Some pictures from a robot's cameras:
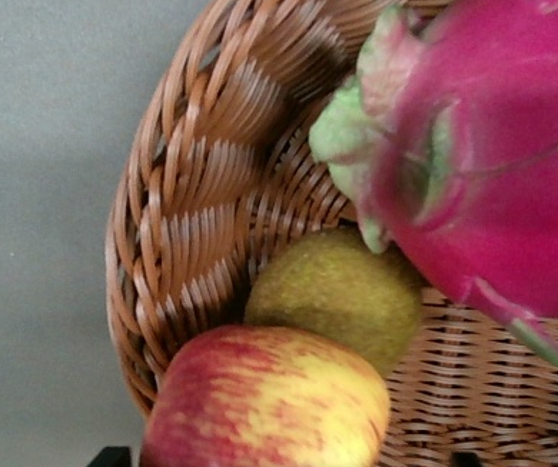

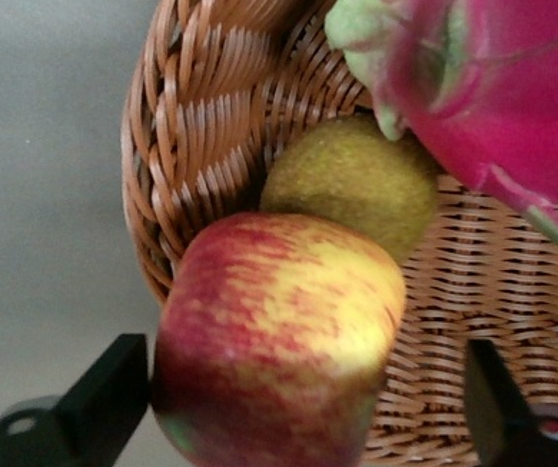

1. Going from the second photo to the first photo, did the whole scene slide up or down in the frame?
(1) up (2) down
2
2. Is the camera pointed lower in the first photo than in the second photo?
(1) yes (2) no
2
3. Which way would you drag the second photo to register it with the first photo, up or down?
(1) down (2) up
1
